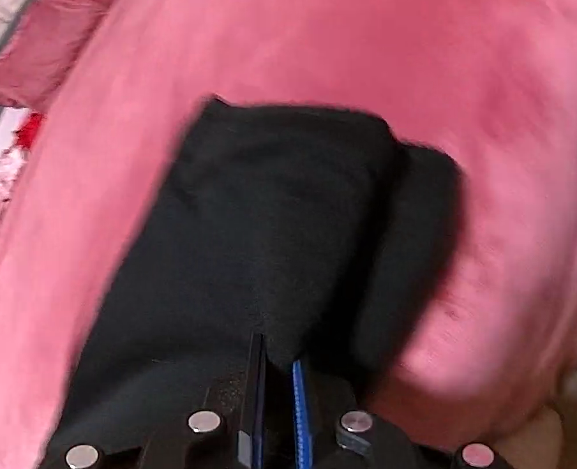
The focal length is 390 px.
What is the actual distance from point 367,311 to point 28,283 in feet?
2.174

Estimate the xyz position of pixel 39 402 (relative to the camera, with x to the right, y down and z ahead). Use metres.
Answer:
(-0.308, 0.208, 0.383)

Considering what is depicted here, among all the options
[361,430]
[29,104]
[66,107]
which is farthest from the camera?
[29,104]

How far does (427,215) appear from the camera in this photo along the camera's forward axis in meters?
0.131

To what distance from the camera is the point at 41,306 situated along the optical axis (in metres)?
0.475

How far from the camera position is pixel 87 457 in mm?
62

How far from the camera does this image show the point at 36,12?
4.149 feet

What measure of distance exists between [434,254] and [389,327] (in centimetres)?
2.9

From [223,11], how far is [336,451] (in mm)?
443

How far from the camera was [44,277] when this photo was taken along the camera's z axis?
0.504 m

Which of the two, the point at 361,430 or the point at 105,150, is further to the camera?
the point at 105,150

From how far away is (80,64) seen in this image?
120.4 cm

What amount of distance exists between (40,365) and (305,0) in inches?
19.95

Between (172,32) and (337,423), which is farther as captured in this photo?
(172,32)

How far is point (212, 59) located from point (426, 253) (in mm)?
312

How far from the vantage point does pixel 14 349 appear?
1.744ft

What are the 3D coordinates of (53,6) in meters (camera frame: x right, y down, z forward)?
(-1.019, -1.024, 1.284)

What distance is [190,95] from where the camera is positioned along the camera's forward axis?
35.2cm

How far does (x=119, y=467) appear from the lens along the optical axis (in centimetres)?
6.6

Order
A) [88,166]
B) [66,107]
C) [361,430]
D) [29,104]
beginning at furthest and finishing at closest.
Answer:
[29,104], [66,107], [88,166], [361,430]

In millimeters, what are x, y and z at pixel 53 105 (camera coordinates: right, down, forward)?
(-915, -519, 1287)

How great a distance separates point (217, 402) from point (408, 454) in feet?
0.154
